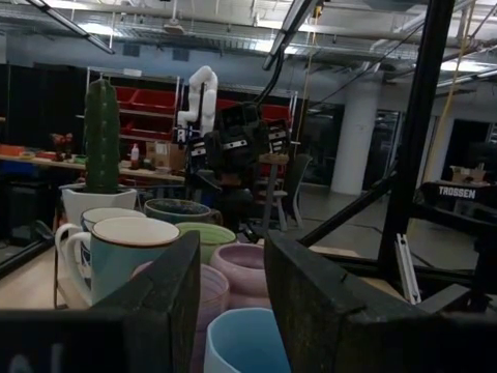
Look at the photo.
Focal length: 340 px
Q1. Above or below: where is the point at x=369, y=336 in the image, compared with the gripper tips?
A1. below

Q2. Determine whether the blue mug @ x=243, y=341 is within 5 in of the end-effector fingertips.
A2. no

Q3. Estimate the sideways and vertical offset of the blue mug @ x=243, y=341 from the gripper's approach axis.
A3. 0.7 in to the right / 5.6 in down

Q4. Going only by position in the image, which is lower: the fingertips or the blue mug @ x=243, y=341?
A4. the blue mug @ x=243, y=341

